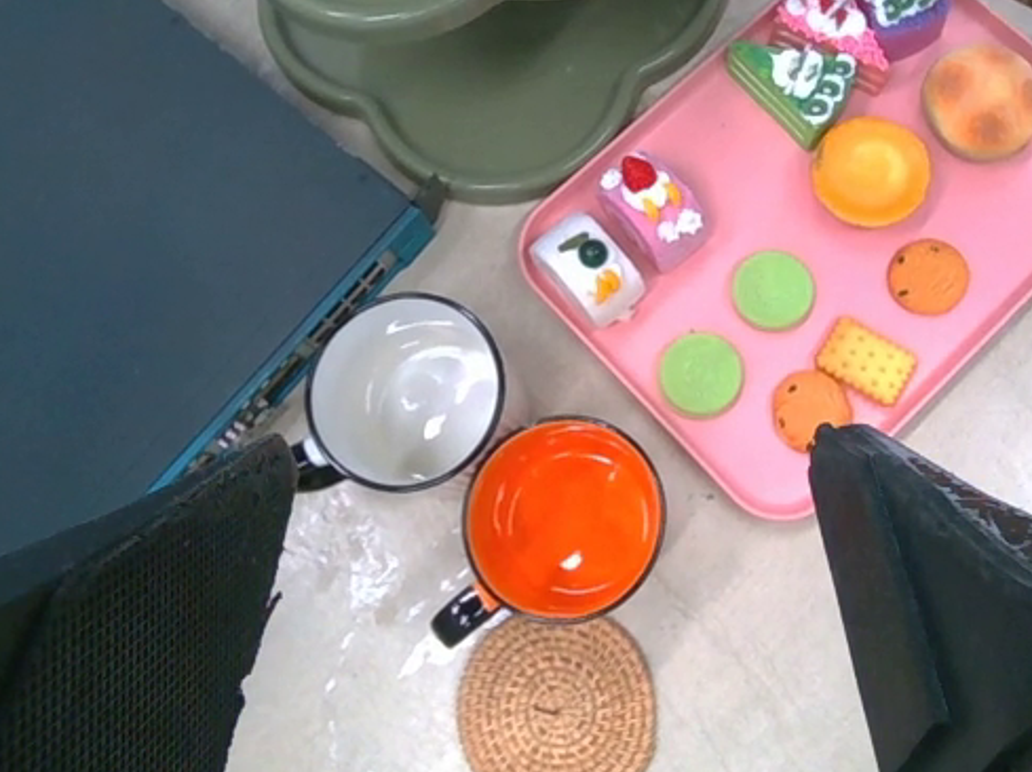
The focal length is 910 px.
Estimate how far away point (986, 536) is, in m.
0.094
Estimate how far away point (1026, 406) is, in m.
0.477
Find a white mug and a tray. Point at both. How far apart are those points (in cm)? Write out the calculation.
White mug: pixel (412, 401), depth: about 40.9 cm
Tray: pixel (1020, 209), depth: about 50.2 cm
Gap in the image plane: about 33.1 cm
Depth gap = 50.2 - 40.9 = 9.3 cm
Total distance = sqrt(gap in the image plane^2 + depth gap^2) = sqrt(33.1^2 + 9.3^2) = 34.4 cm
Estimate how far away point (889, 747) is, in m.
0.116
